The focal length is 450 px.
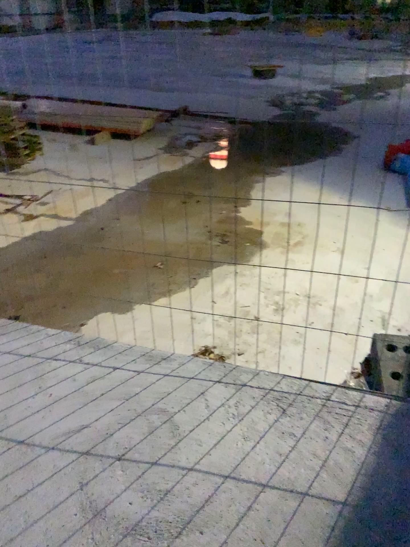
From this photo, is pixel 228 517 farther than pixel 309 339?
No

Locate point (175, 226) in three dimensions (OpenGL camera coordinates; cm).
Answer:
(-26, 36, -403)

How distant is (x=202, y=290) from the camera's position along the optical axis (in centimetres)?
310

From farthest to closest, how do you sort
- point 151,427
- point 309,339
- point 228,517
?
point 309,339 > point 151,427 > point 228,517

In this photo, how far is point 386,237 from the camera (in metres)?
3.63

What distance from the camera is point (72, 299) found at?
305 centimetres

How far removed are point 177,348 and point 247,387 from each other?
830mm

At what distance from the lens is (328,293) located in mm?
3049

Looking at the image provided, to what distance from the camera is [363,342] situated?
2633 millimetres

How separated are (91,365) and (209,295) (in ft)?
3.62

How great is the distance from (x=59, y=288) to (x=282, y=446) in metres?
2.07

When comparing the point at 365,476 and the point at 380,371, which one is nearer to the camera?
the point at 365,476

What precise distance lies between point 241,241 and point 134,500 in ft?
8.13

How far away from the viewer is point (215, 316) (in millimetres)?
2842

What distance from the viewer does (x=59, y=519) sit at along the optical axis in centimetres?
148

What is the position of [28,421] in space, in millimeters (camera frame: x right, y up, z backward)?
(-720, -626, -1853)

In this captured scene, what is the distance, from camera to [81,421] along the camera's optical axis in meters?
1.83

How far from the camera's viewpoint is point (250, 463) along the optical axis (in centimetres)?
161

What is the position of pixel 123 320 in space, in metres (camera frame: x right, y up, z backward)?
(-0.50, -0.33, -2.80)

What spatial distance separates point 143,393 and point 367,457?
0.92 metres

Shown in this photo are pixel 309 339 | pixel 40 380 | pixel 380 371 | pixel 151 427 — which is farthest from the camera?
pixel 309 339

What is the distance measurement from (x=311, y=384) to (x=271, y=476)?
49cm
